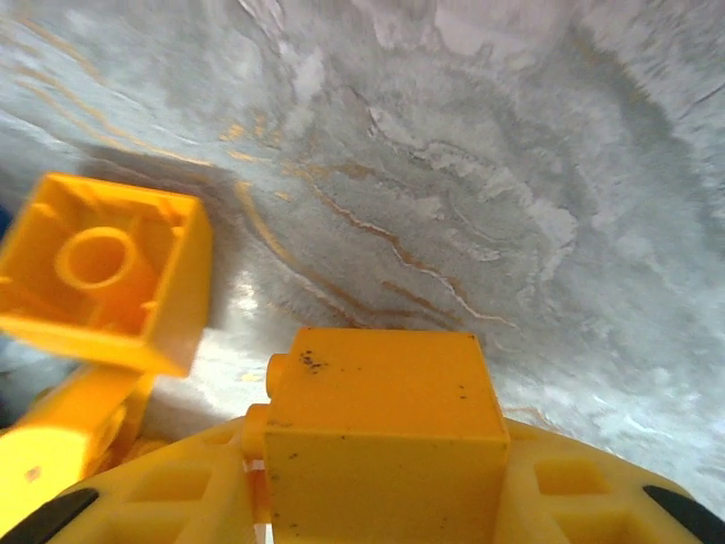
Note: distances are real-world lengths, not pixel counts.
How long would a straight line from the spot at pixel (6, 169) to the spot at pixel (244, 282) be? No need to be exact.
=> About 6 cm.
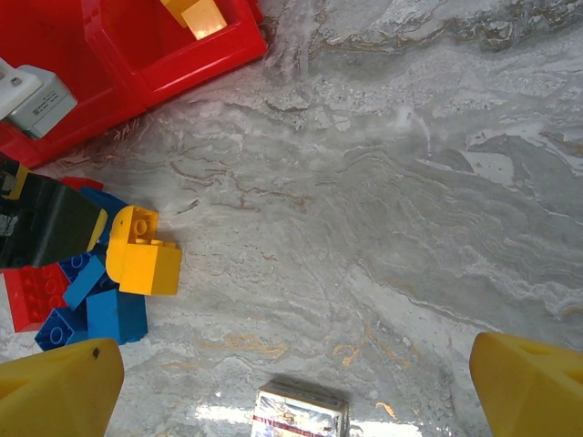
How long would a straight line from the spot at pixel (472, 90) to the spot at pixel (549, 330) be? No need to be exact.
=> About 16 cm.
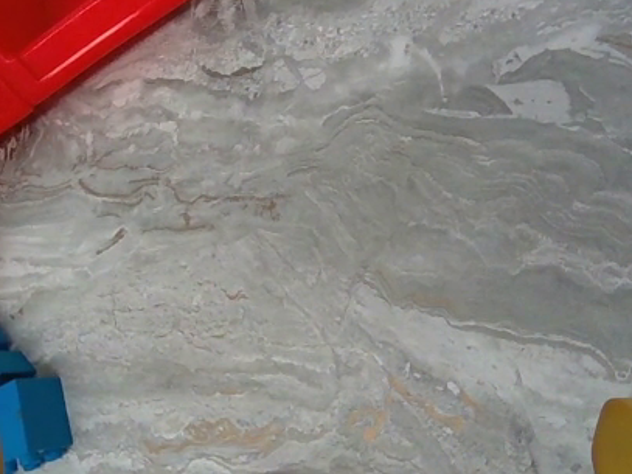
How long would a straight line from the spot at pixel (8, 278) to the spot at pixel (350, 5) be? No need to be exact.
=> About 27 cm.
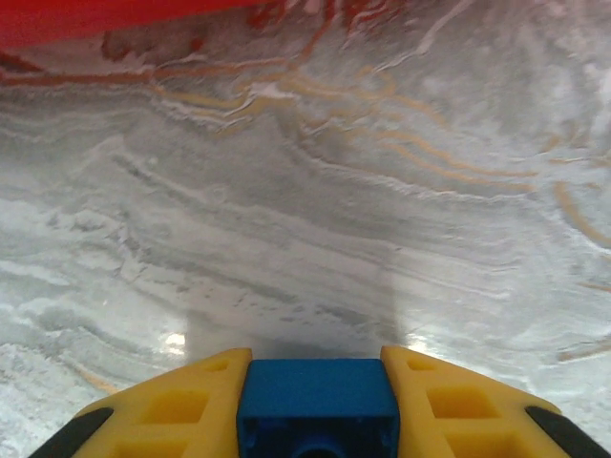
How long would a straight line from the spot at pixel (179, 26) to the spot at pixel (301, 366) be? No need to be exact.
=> About 8 cm.
